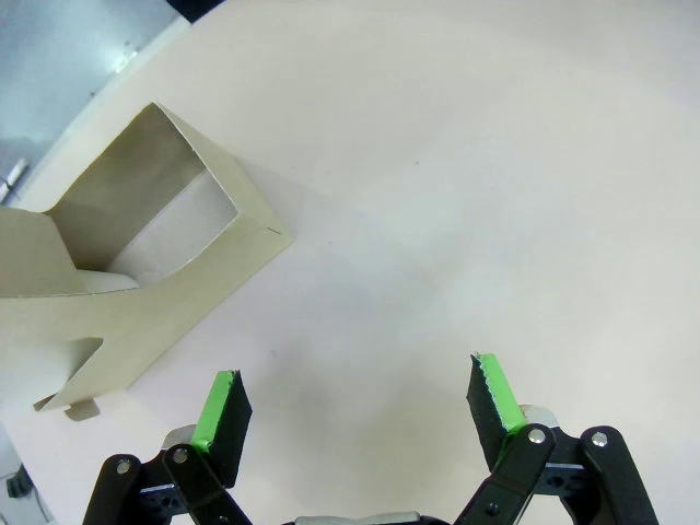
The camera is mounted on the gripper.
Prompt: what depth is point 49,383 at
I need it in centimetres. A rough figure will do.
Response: I'd estimate 16 cm.

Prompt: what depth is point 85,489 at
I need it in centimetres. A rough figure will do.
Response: I'd estimate 27 cm.

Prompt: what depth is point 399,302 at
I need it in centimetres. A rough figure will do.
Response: I'd estimate 24 cm.

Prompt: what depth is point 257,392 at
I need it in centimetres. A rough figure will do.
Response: I'd estimate 25 cm.

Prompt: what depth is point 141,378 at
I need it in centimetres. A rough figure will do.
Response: I'd estimate 26 cm.

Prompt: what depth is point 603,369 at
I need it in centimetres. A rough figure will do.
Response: I'd estimate 22 cm.

